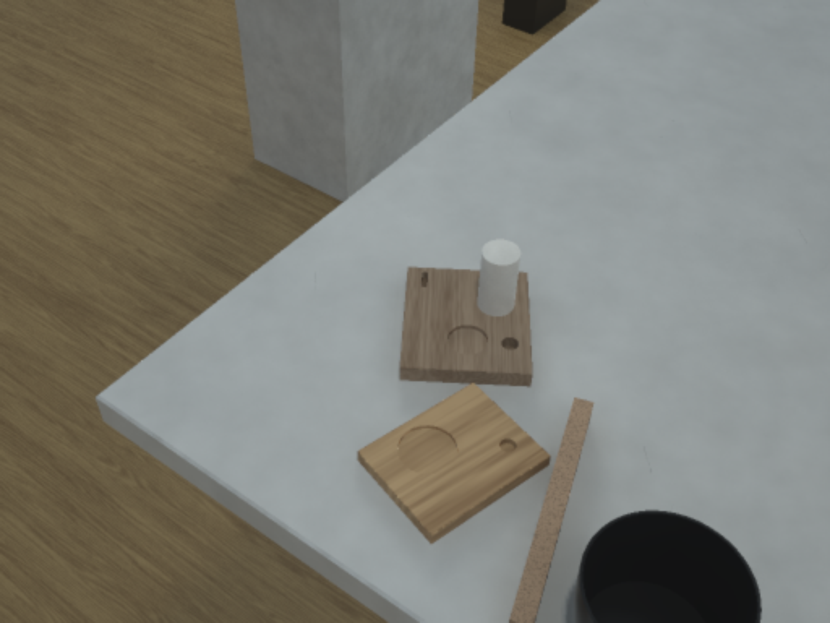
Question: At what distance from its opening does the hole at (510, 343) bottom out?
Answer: roughly 0.010 m

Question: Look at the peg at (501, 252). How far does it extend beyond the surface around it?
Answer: roughly 0.050 m

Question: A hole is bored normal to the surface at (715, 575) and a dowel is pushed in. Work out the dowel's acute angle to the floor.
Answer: roughly 5 degrees

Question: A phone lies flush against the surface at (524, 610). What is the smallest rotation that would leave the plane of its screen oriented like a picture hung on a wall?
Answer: roughly 90 degrees

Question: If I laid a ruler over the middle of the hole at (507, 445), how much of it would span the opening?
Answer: roughly 0.011 m

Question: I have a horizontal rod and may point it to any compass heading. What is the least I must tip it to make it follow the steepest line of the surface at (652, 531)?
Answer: roughly 87 degrees

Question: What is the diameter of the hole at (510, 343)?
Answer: roughly 0.012 m

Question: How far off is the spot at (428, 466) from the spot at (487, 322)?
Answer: roughly 0.129 m

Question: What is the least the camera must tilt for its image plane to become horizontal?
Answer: roughly 45 degrees

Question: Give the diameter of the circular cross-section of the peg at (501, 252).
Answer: roughly 0.027 m

